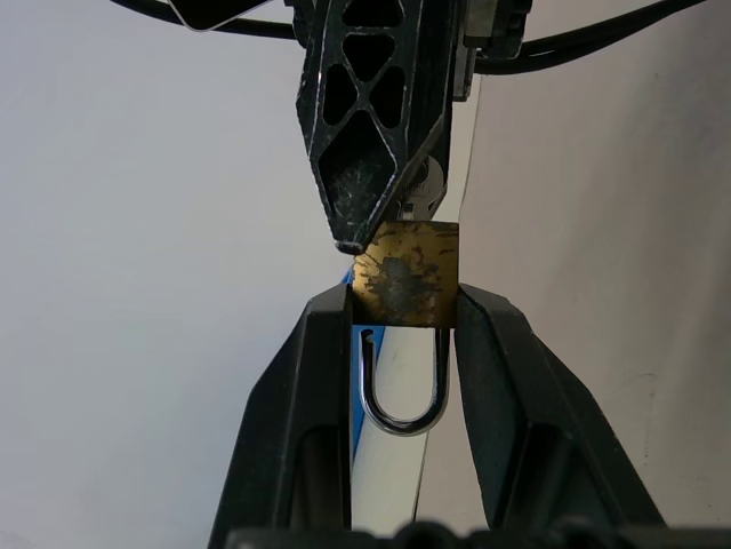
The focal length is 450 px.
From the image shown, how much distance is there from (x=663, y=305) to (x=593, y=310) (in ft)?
0.116

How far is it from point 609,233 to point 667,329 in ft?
0.208

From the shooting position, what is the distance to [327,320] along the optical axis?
0.083 metres

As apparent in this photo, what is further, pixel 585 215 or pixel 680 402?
pixel 585 215

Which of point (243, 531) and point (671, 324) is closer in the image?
point (243, 531)

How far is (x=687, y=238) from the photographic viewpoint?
16.4cm

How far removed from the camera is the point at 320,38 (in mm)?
79

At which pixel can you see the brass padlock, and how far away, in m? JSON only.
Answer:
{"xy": [404, 272], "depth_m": 0.101}

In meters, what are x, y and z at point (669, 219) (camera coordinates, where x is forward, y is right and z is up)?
(0.176, 0.120, 0.023)

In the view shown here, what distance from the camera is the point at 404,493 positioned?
31.0 cm

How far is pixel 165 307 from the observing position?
0.599 m

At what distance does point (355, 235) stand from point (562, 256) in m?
0.189

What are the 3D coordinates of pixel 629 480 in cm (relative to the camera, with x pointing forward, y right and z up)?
(6.4, 3.8, -2.9)

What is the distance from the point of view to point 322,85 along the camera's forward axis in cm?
7.8

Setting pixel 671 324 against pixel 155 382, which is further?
pixel 155 382

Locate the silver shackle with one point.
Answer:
(402, 394)

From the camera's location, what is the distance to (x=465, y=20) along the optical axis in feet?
0.325

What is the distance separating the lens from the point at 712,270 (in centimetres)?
14.9

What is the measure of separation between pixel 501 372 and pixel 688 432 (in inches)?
4.20
